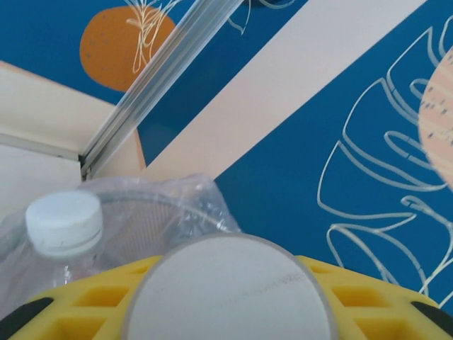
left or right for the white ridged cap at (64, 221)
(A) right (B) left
B

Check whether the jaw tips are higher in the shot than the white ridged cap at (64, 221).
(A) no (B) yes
A

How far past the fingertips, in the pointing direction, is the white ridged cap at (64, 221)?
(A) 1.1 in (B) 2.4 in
A

